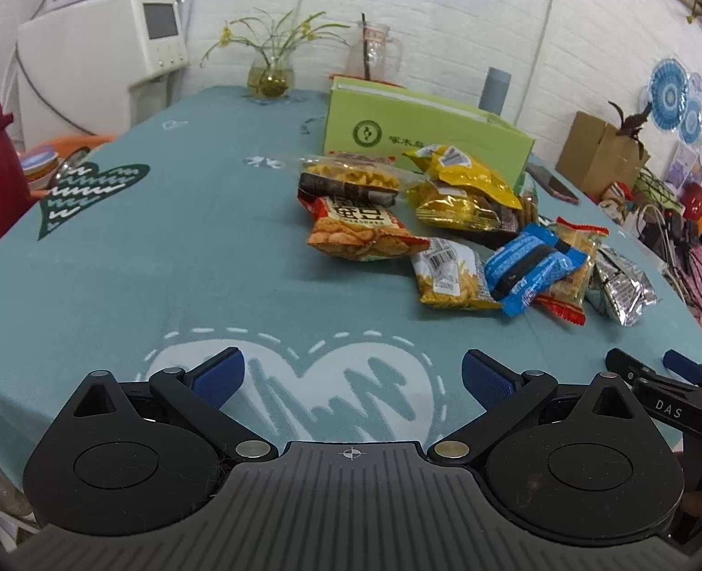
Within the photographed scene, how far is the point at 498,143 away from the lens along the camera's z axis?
38.4 cm

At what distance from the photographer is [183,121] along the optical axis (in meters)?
0.444

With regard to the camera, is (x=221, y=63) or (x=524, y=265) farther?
(x=221, y=63)

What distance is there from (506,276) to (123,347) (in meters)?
0.263

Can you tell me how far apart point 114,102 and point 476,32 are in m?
0.913

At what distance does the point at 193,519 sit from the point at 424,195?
287mm

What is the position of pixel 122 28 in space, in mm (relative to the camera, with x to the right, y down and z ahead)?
(-473, -515, 412)

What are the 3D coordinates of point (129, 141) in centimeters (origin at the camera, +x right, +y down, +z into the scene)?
(-30.7, -19.4, 36.1)

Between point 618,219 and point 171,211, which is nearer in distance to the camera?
point 171,211

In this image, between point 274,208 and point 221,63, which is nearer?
point 274,208

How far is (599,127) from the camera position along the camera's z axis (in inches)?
28.32

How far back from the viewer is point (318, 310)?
0.679ft

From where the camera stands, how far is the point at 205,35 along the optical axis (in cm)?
63.3

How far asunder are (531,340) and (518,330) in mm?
13

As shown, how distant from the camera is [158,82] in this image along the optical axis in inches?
24.67

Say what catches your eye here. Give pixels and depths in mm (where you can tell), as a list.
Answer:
- orange packet (363, 232): 215 mm
- teal tablecloth (168, 242): 227 mm
- glass jug (372, 51)
- blue packet (530, 269): 235 mm
- plant vase (270, 79): 622 mm
- silver packet (621, 287): 235 mm

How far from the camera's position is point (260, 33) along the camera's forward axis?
65.1 cm

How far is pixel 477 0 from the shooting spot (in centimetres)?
60.0
